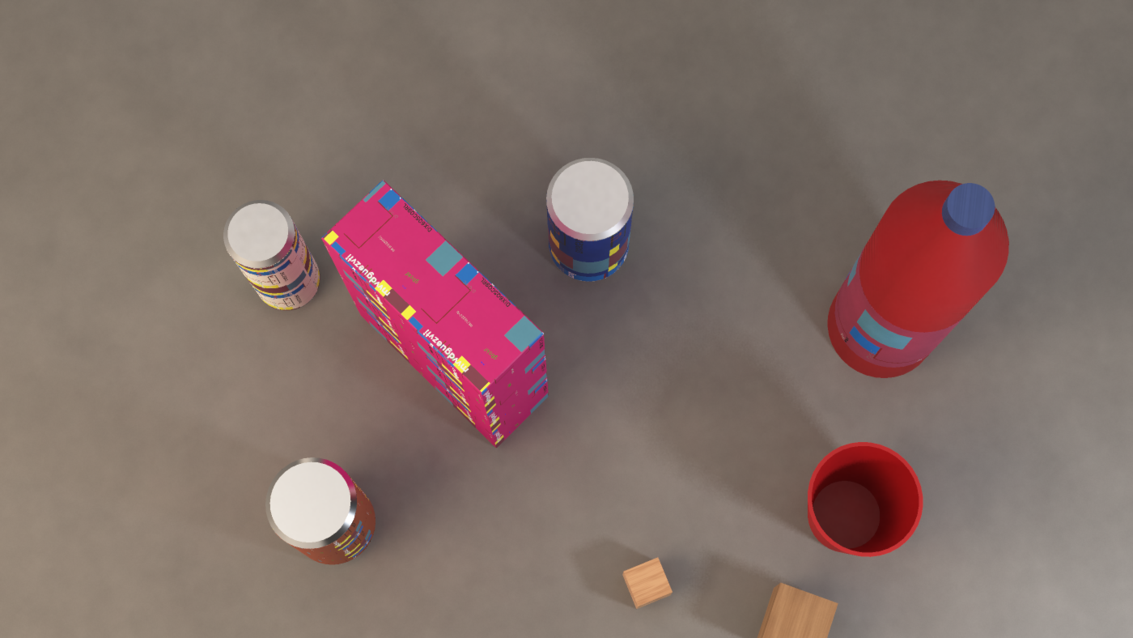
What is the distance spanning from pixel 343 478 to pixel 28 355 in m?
0.325

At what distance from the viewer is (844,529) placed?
4.228 ft

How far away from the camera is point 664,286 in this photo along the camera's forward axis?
1342 mm

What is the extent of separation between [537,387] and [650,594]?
18.0 cm

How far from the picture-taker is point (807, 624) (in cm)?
123.0

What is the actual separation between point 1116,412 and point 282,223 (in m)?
0.675

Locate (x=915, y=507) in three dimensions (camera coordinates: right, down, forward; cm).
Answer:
(25.8, 13.9, 121.1)

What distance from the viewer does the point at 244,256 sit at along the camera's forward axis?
121.1 centimetres

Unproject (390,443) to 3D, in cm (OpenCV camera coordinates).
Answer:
(-14.1, 9.9, 131.1)

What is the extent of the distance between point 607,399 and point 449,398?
12.8 centimetres

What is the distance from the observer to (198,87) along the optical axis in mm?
1387

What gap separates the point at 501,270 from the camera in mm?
1346

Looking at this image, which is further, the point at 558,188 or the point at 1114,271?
the point at 1114,271

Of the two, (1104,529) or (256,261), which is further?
(1104,529)

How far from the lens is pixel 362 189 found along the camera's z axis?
4.476 ft

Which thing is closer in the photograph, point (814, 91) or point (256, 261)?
point (256, 261)

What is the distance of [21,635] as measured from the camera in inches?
50.22

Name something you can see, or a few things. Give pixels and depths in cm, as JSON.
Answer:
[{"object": "can", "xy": [272, 254], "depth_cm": 121.1}, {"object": "bottle", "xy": [918, 277], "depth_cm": 108.7}]
